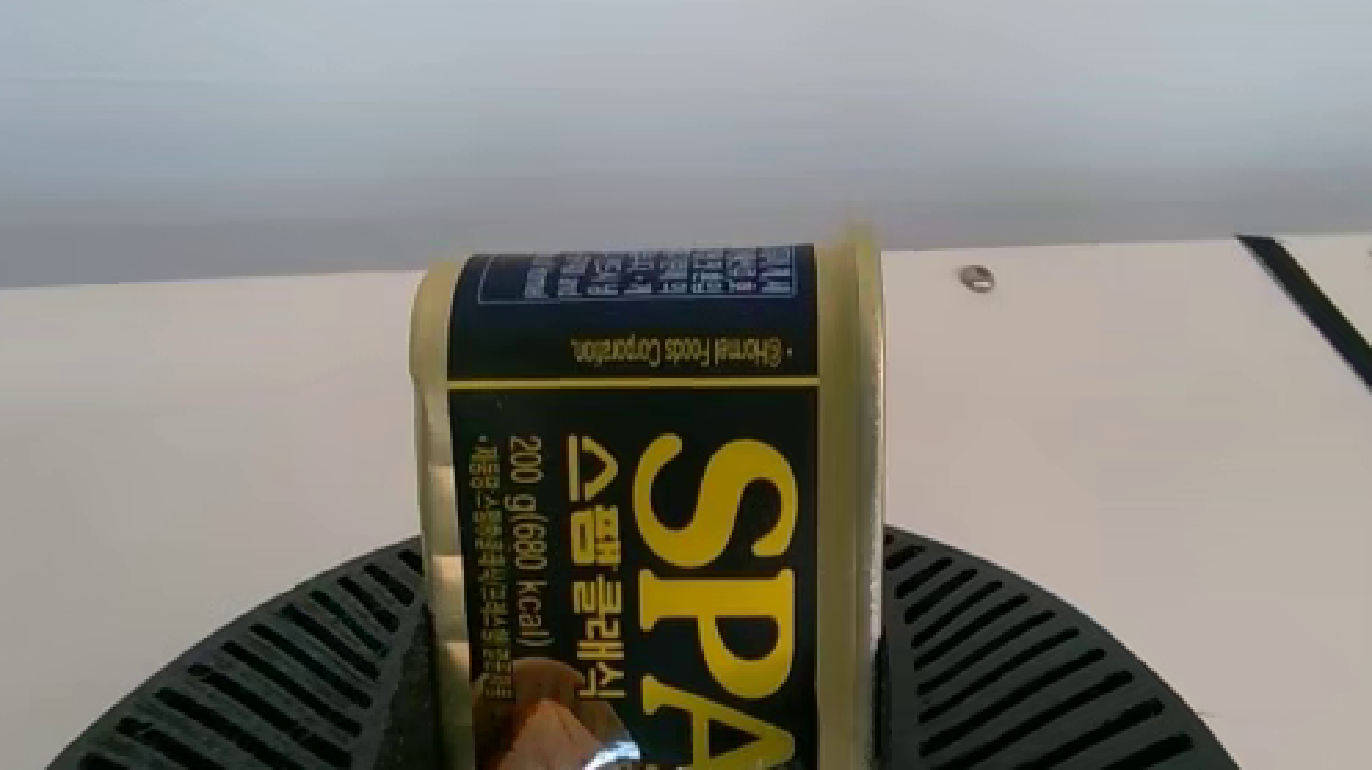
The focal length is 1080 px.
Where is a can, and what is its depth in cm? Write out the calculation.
Pixel: (655, 423)
Edges: (434, 625), (879, 625)
Size in pixels = 879 - 434 = 445 px
Real size ≈ 4.6 cm
Distance from the camera = focal length × real size / size in pixels = 1080 × 4.6 / 445 = 11.2 cm
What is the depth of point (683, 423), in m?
0.106
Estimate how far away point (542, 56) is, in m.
0.350
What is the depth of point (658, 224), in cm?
42.3
